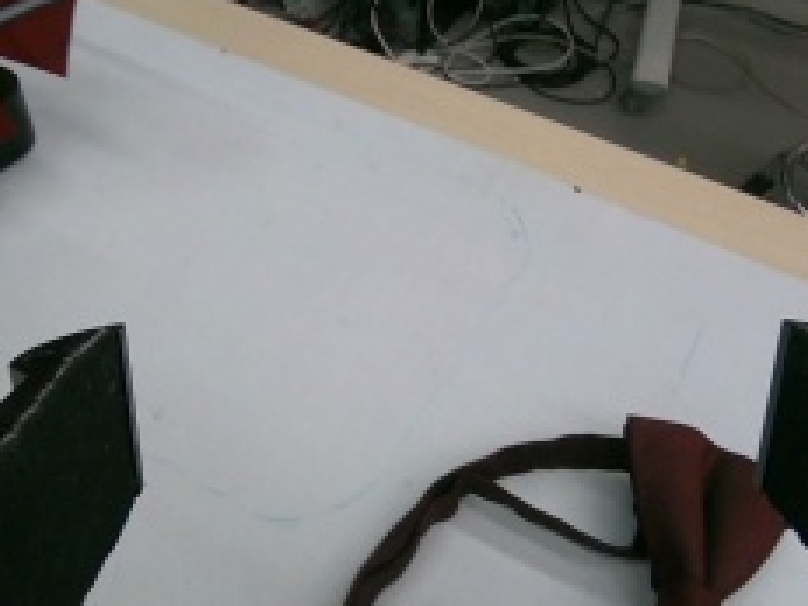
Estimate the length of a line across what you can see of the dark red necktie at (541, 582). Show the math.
Physical span ≈ 10.3 cm
Opposite edges: (359, 579), (737, 587)
Apparent span = √((737 - 359)² + (587 - 579)²) = 378 px
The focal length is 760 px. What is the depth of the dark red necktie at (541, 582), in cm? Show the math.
Distance from the camera = focal length × physical span / apparent span = 760 × 10.3 / 378 = 20.7 cm
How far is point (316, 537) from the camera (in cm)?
23.2
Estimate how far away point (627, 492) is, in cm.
24.4
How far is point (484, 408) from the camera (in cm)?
26.4
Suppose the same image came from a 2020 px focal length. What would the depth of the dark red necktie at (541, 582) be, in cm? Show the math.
Distance from the camera = focal length × physical span / apparent span = 2020 × 10.3 / 378 = 55.0 cm
